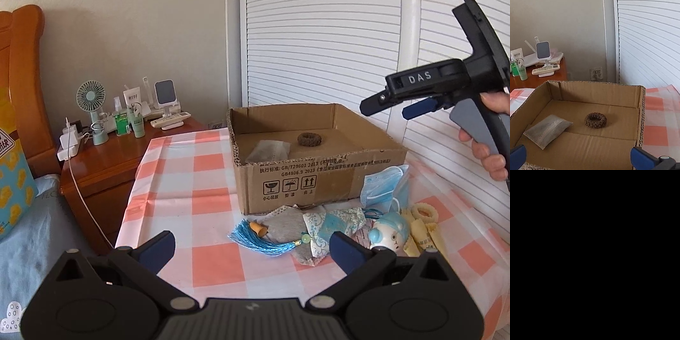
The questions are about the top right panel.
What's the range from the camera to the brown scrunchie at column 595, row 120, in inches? The depth of the brown scrunchie at column 595, row 120 is 13.9 inches.
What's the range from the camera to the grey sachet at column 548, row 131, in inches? The depth of the grey sachet at column 548, row 131 is 12.7 inches.
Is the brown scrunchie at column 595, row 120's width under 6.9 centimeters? Yes.
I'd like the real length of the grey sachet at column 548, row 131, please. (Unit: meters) Lengthwise, the grey sachet at column 548, row 131 comes in at around 0.077 meters.
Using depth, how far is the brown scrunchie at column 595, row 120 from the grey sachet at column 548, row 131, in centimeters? The estimated distance from the grey sachet at column 548, row 131 to the brown scrunchie at column 595, row 120 is 10.6 centimeters.
